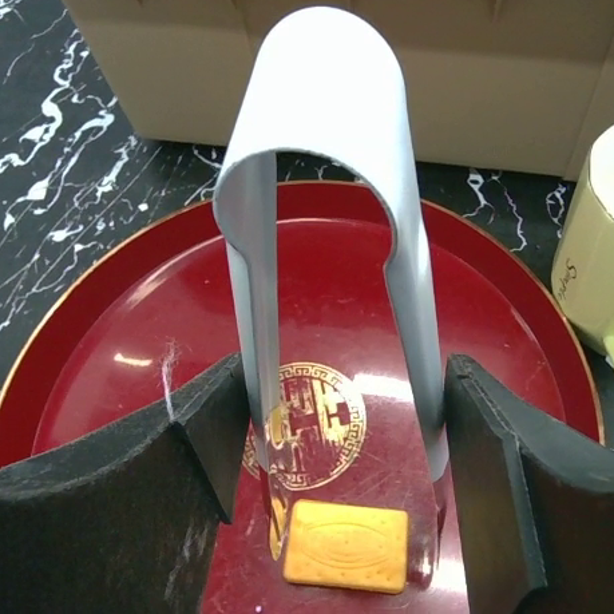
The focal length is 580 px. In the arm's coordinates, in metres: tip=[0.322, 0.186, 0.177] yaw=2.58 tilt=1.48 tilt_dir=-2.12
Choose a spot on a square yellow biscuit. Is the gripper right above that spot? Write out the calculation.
Square yellow biscuit: at (344, 537)
Going straight down, the gripper lands at: (345, 367)
Gap right in the image ≈ -0.013 m
Gap up in the image ≈ -0.009 m
Image right, in the arm's axes = (cos(yaw), sin(yaw)) = (cos(2.58), sin(2.58)) = (-0.846, 0.533)
Image up, in the arm's axes = (-sin(yaw), cos(yaw)) = (-0.533, -0.846)
Move = gap right × image right + gap up × image up = -0.013 × (-0.846, 0.533) + (-0.009) × (-0.533, -0.846) = (0.016, 0.001) m
Goal = tip + move = (0.322, 0.186) + (0.016, 0.001) = (0.338, 0.187) m
Distance to move = √(0.016² + 0.001²) = 0.016 m
Lined up (within 0.02 m)? 0.016 < 0.02, so yes
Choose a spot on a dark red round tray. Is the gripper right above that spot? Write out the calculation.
Dark red round tray: at (147, 302)
Going straight down, the gripper lands at: (345, 367)
Gap right in the image ≈ -0.135 m
Gap up in the image ≈ 0.126 m
Image right, in the arm's axes = (cos(yaw), sin(yaw)) = (cos(2.58), sin(2.58)) = (-0.846, 0.533)
Image up, in the arm's axes = (-sin(yaw), cos(yaw)) = (-0.533, -0.846)
Move = gap right × image right + gap up × image up = -0.135 × (-0.846, 0.533) + 0.126 × (-0.533, -0.846) = (0.047, -0.179) m
Goal = tip + move = (0.322, 0.186) + (0.047, -0.179) = (0.369, 0.007) m
Distance to move = √(0.047² + (-0.179)²) = 0.185 m
Lined up (within 0.02 m)? 0.185 ≥ 0.02, so no
